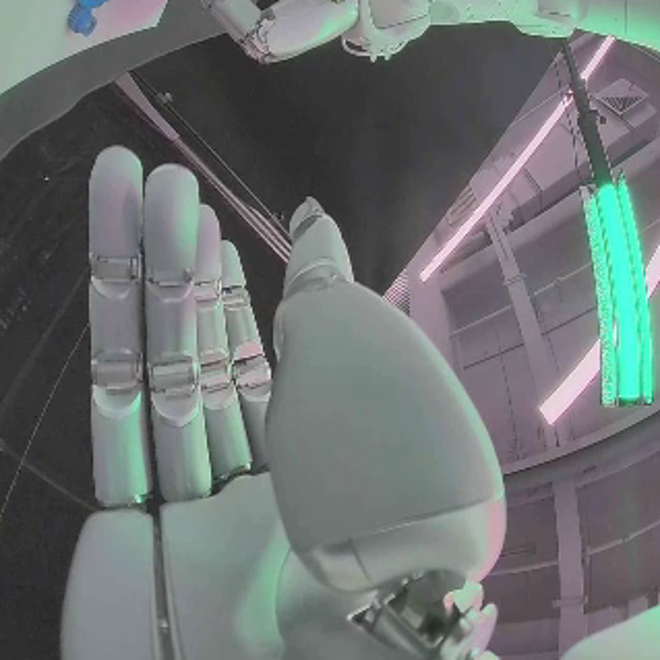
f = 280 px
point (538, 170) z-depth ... 246.9 centimetres
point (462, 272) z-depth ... 289.8 centimetres
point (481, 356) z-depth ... 256.6 centimetres
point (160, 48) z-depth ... 27.9 centimetres
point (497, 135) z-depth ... 98.8 centimetres
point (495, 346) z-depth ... 247.9 centimetres
